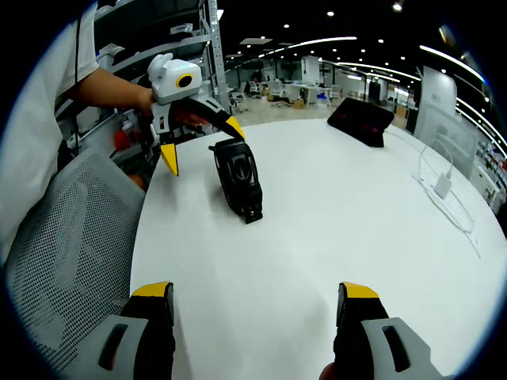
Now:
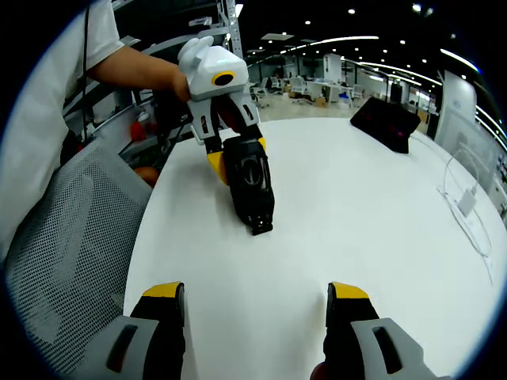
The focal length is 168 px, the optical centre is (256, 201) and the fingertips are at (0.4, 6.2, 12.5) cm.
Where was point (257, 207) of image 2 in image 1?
[247, 199]
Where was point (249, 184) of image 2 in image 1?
[241, 179]
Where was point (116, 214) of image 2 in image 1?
[113, 219]
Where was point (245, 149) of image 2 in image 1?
[234, 150]
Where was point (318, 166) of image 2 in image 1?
[298, 163]
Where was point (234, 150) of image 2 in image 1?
[224, 151]
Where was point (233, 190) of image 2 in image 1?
[225, 186]
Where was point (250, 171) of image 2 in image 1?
[241, 168]
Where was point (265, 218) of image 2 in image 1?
[255, 208]
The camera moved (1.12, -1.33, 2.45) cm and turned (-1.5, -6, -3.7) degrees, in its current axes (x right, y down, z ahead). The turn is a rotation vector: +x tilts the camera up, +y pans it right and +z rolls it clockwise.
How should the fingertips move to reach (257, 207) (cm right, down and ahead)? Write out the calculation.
Same point in image 1: (247, 199)
Lens distortion: small
Corrected for the turn = (247, 199) rotated by (1.5, 6, 3.7) degrees = (265, 195)
Parallax in y = 195 − 207 = -12 px
Pixels from centre = 195 − 201 = -6 px
Depth = (focal length × move down − pixels from centre × move ahead) / parallax = (168 × (-1.33) − (-6) × 2.45) / (-12) = (-223.44 − (-14.7)) / (-12) = -208.74 / (-12) = 17.4 cm
Right of the camera = (x − centre x) × depth / focal length = (257 − 256) × 17.4 / 168 = 0.1 cm
Down from the camera = (y − centre y) × depth / focal length = (207 − 201) × 17.4 / 168 = 0.6 cm
From the fingertips = (right, down, depth) − fingertips = (0.1, 0.6, 17.4) − (0.4, 6.2, 12.5) = (-0.3, -5.6, 4.9) cm
Between the fingers? no
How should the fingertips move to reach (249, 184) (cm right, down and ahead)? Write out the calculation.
Same point in image 1: (241, 179)
Lens distortion: small
Corrected for the turn = (241, 179) rotated by (1.5, 6, 3.7) degrees = (260, 174)
Parallax in x = 260 − 249 = 11 px
Pixels from centre = 260 − 256 = 4 px
Depth = (focal length × move right − pixels from centre × move ahead) / parallax = (168 × 1.12 − 4 × 2.45) / 11 = (188.16 − 9.8) / 11 = 178.36 / 11 = 16.2 cm
Right of the camera = (x − centre x) × depth / focal length = (249 − 256) × 16.2 / 168 = -0.7 cm
Down from the camera = (y − centre y) × depth / focal length = (184 − 201) × 16.2 / 168 = -1.6 cm
From the fingertips = (right, down, depth) − fingertips = (-0.7, -1.6, 16.2) − (0.4, 6.2, 12.5) = (-1.1, -7.8, 3.7) cm
Between the fingers? no
